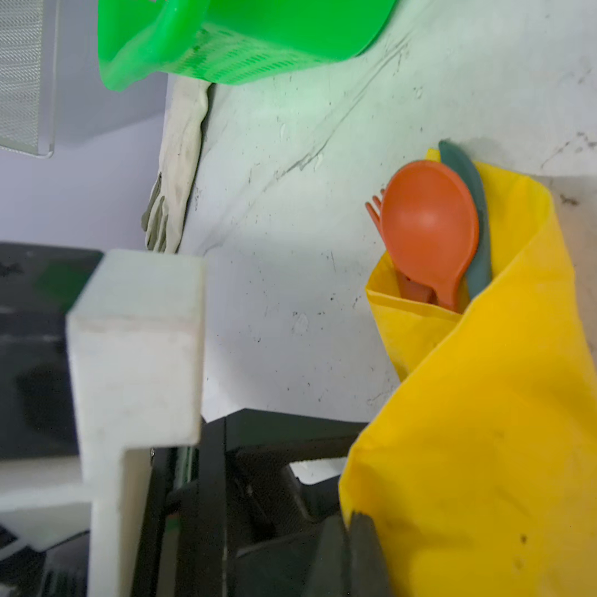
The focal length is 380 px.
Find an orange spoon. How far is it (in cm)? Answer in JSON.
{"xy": [429, 231], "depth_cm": 13.9}
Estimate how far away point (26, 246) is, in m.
0.073
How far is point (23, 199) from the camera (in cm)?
48.2
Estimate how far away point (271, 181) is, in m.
0.269
